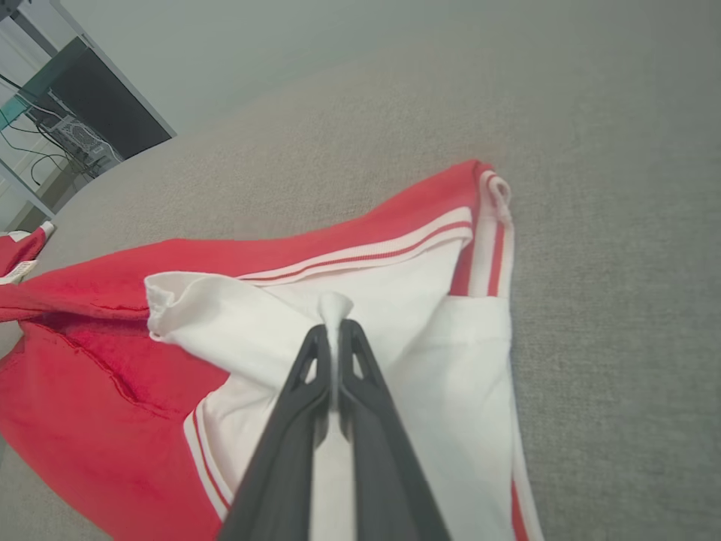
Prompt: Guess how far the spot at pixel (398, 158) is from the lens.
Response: About 224 mm.

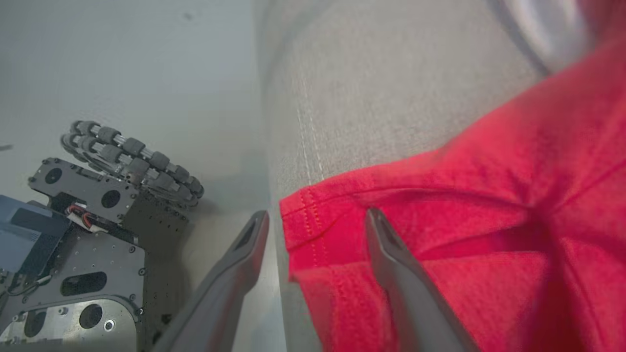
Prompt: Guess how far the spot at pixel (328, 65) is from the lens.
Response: About 165 mm.

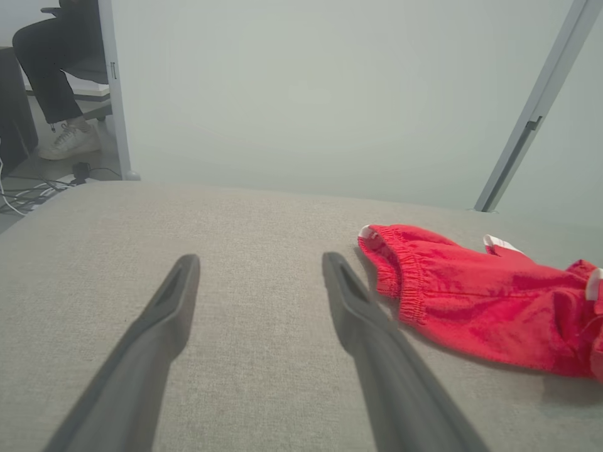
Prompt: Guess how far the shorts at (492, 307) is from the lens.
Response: About 292 mm.

